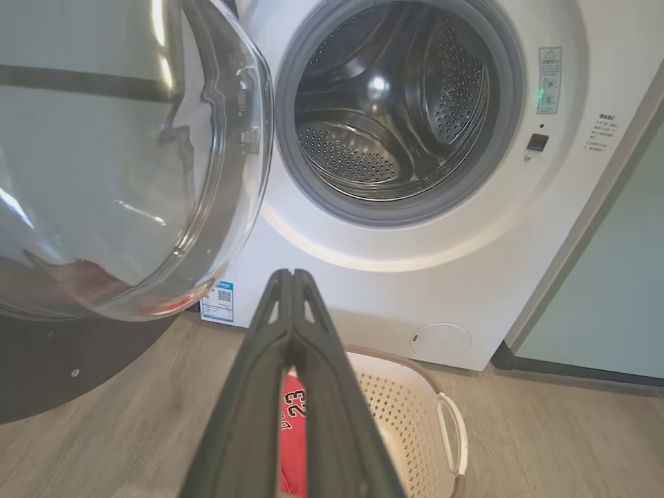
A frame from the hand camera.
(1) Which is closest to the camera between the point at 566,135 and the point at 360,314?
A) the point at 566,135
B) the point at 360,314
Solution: A
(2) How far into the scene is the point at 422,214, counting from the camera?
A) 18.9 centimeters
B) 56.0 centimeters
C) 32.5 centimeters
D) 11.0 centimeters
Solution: B
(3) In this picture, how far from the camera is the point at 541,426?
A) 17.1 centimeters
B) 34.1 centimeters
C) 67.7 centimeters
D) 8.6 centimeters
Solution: C
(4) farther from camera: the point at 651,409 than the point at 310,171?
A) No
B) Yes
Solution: B
